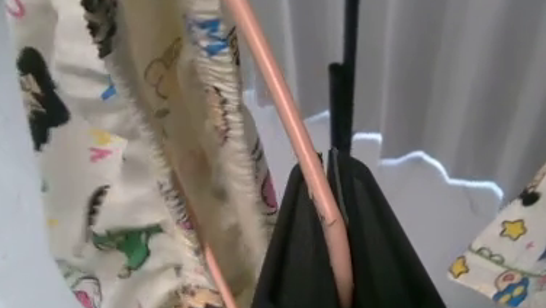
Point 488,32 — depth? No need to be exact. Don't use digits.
One hundred seventeen centimetres
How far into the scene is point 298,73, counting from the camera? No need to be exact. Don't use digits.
One hundred sixty-four centimetres
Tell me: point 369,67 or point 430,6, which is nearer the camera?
Point 430,6
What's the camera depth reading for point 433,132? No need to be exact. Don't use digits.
One hundred forty-seven centimetres
